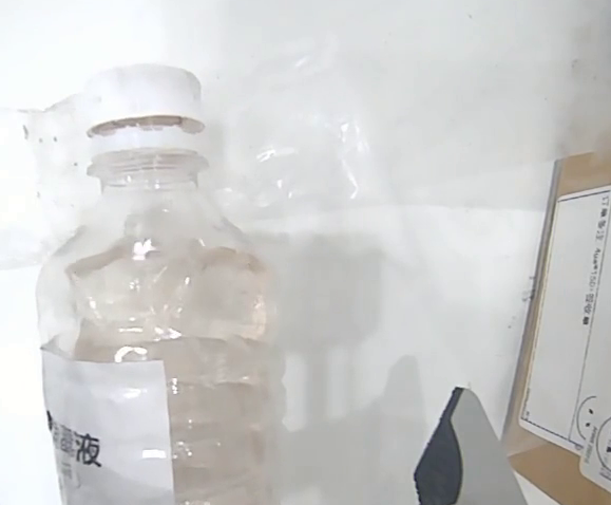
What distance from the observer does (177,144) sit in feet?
0.417

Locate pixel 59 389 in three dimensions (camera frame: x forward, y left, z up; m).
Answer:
(0.108, 0.057, -0.031)

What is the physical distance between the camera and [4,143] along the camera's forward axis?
156mm

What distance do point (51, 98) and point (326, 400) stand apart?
0.136 m

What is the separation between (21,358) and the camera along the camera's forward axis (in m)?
0.157

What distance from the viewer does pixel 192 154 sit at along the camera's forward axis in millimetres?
132

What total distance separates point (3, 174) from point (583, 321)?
186 millimetres

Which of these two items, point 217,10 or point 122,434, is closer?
point 122,434

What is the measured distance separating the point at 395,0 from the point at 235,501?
0.507 feet

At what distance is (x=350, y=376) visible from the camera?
0.179 meters

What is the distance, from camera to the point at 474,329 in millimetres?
187

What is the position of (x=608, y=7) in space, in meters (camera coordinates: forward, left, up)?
(0.189, -0.092, 0.074)

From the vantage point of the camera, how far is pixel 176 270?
0.374 feet

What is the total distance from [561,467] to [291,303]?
0.322 ft

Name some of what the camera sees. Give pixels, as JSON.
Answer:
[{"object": "clear plastic bottle", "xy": [158, 398]}]

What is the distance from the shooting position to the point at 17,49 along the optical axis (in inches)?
6.14

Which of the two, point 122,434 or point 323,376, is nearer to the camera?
point 122,434

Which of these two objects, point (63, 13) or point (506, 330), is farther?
point (506, 330)
